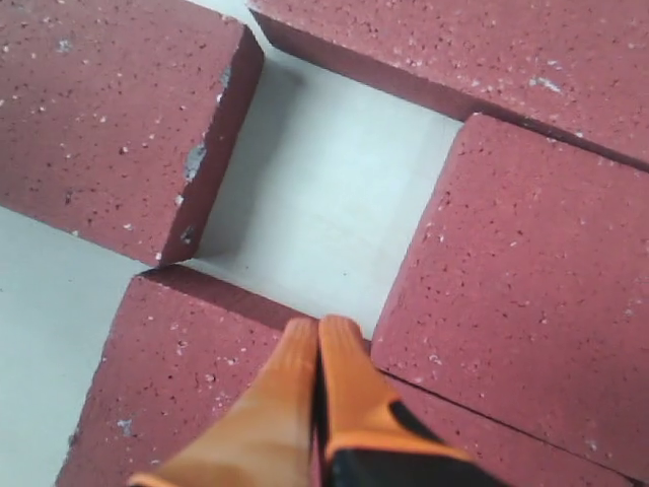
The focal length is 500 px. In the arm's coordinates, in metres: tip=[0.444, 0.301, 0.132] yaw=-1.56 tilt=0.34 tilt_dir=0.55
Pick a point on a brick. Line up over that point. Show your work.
Brick: pixel (514, 317)
Going straight down, the gripper lands at: (366, 264)
Offset right in the picture ≈ 0.066 m
Offset up in the picture ≈ -0.013 m
Picture right, in the arm's axes = (cos(yaw), sin(yaw)) = (cos(-1.56), sin(-1.56)) = (0.011, -1.000)
Picture up, in the arm's axes = (-sin(yaw), cos(yaw)) = (1.000, 0.011)
Move = offset right × picture right + offset up × picture up = 0.066 × (0.011, -1.000) + (-0.013) × (1.000, 0.011) = (-0.012, -0.066) m
New position = tip + move = (0.444, 0.301) + (-0.012, -0.066) = (0.432, 0.235) m
Distance to move = √((-0.012)² + (-0.066)²) = 0.067 m
Already lined up (within 0.02 m)? 0.067 ≥ 0.02, so no
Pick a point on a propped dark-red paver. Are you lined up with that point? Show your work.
Propped dark-red paver: pixel (193, 337)
Going straight down, the gripper lands at: (366, 264)
Offset right in the picture ≈ -0.075 m
Offset up in the picture ≈ -0.029 m
Picture right, in the arm's axes = (cos(yaw), sin(yaw)) = (cos(-1.56), sin(-1.56)) = (0.011, -1.000)
Picture up, in the arm's axes = (-sin(yaw), cos(yaw)) = (1.000, 0.011)
Move = offset right × picture right + offset up × picture up = -0.075 × (0.011, -1.000) + (-0.029) × (1.000, 0.011) = (-0.030, 0.075) m
New position = tip + move = (0.444, 0.301) + (-0.030, 0.075) = (0.414, 0.376) m
Distance to move = √((-0.030)² + 0.075²) = 0.081 m
Lined up (within 0.02 m)? 0.081 ≥ 0.02, so no
